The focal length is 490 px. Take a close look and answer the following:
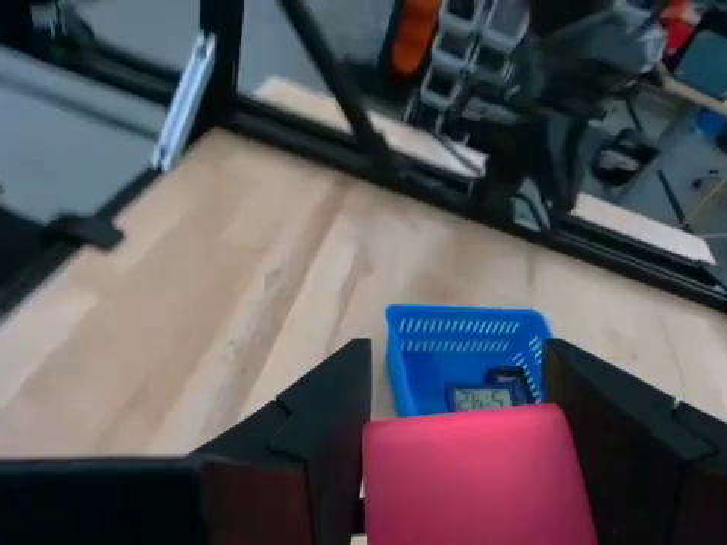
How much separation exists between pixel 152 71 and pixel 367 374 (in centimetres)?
64.7

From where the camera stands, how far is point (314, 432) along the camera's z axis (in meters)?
0.07

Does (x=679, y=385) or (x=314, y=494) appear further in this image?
(x=679, y=385)

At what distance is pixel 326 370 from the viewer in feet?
0.29

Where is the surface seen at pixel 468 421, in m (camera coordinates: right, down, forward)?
(0.019, 0.027, 0.087)

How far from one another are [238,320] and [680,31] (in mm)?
2046

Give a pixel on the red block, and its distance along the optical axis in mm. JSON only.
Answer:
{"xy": [474, 468], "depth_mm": 81}

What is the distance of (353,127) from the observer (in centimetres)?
57.9

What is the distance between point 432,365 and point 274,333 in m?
0.14

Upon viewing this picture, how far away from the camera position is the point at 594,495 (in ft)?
0.25

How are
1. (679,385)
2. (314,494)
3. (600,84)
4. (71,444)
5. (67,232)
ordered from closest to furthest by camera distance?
(314,494), (71,444), (600,84), (67,232), (679,385)

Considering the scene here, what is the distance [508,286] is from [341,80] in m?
0.29

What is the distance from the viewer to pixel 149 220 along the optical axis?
479mm

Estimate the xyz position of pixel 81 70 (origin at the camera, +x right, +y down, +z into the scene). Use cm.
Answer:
(-33.5, -24.1, 61.4)

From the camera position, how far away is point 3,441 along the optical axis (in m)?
0.32

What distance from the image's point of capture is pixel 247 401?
14.69 inches

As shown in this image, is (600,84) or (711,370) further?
(711,370)

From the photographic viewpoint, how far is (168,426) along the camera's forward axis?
34.8 centimetres
